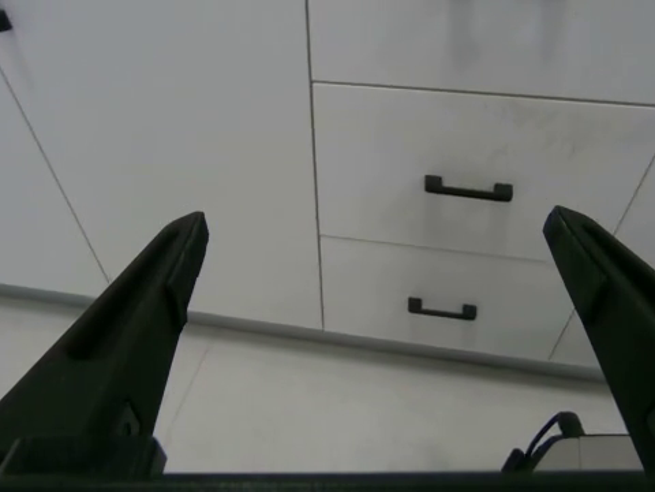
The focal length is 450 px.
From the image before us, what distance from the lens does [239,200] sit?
0.616 metres

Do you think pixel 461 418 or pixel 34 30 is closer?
pixel 34 30

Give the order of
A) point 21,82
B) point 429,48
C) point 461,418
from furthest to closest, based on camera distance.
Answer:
point 461,418
point 21,82
point 429,48

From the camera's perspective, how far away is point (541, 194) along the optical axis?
519 millimetres

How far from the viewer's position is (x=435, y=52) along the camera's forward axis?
0.446 metres

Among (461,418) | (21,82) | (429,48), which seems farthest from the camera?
(461,418)

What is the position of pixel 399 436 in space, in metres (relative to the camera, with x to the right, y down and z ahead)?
(0.119, 0.314, 0.727)

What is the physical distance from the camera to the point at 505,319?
25.99 inches

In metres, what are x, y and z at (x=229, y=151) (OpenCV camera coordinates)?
(-0.121, -0.118, 0.570)

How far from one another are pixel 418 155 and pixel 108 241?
19.92 inches

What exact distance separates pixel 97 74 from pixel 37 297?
2.016 ft

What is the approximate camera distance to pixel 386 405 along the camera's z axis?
0.766 meters

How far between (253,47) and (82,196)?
0.366 meters

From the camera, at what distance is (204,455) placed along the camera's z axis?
717 mm

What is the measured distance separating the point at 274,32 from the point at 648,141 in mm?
407

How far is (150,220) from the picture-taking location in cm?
67.6

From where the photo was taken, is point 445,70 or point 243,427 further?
point 243,427

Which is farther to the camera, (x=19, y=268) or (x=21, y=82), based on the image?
(x=19, y=268)

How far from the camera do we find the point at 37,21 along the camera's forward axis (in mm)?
518

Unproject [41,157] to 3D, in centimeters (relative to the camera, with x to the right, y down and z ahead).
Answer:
(-39.7, -12.3, 64.5)

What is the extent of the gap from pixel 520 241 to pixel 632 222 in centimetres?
12.8

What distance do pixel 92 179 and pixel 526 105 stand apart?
573 millimetres

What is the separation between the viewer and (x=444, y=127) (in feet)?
1.615
